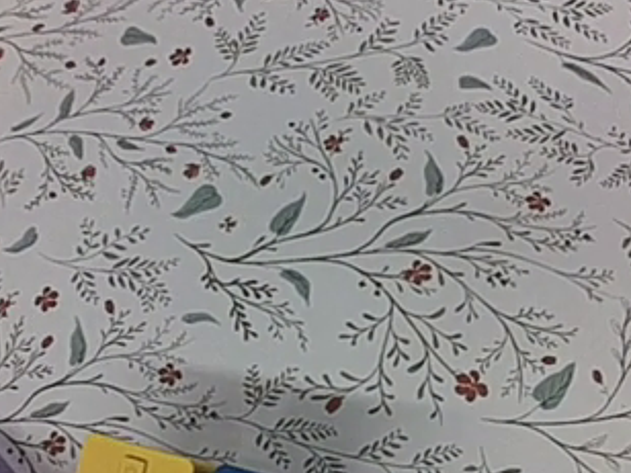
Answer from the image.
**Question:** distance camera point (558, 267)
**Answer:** Looks like 41.2 cm.

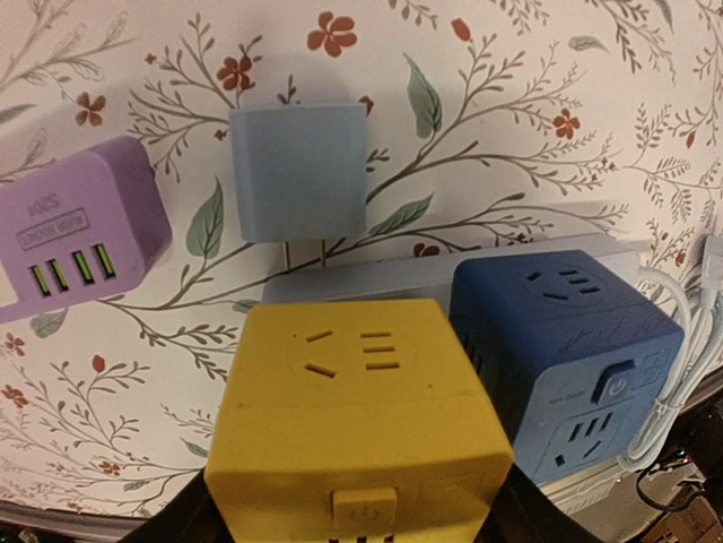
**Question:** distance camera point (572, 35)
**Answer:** Looks like 12.6 cm.

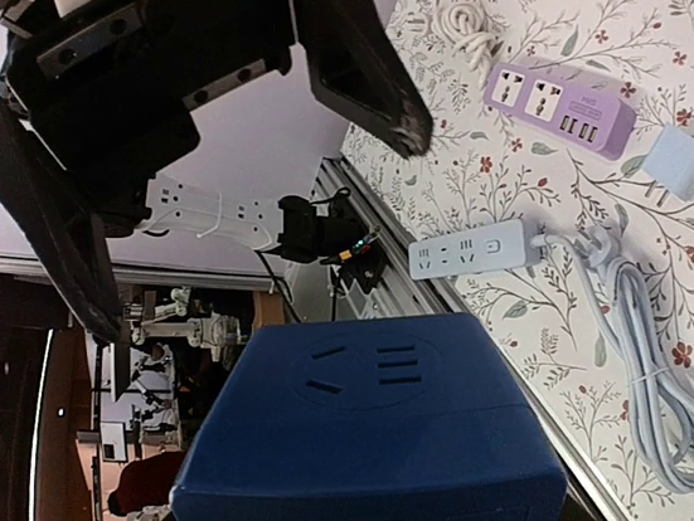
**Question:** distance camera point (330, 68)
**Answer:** Looks like 14.4 cm.

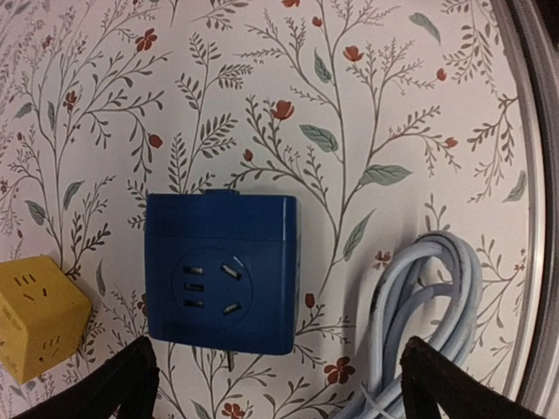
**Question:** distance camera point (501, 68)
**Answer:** Looks like 14.8 cm.

